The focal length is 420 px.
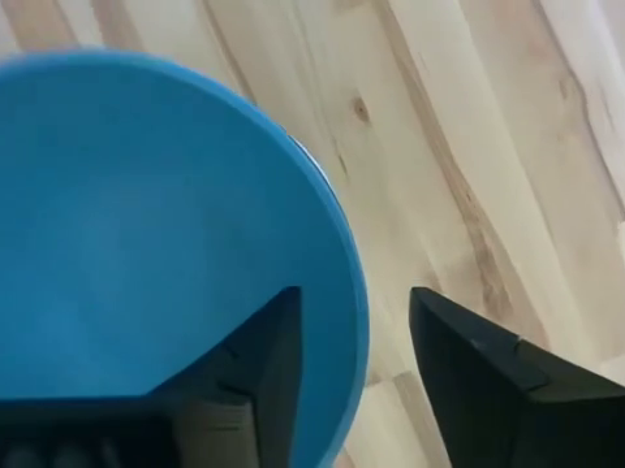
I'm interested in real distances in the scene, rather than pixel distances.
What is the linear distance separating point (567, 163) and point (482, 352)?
0.285 meters

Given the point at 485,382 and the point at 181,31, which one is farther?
the point at 181,31

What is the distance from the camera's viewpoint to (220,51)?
308mm

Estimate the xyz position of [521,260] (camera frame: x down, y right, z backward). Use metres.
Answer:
(0.020, 0.156, -0.310)

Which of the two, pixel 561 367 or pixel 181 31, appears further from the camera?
pixel 181 31

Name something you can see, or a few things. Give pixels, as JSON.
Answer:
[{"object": "blue bowl", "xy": [107, 222]}]

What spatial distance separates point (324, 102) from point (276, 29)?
6.2 cm

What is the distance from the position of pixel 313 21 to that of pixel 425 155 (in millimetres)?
125

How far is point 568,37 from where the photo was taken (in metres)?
0.289

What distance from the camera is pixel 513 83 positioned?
29.5cm

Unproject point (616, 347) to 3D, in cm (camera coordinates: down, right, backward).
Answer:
(8.7, 23.1, -31.2)

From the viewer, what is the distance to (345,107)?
30.6 cm

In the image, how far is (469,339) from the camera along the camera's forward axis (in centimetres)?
7.6

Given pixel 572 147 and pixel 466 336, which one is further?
pixel 572 147

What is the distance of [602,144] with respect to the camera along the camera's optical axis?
0.969 ft

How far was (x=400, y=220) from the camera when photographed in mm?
313

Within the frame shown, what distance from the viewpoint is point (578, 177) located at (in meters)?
0.299

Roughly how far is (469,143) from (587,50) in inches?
4.08
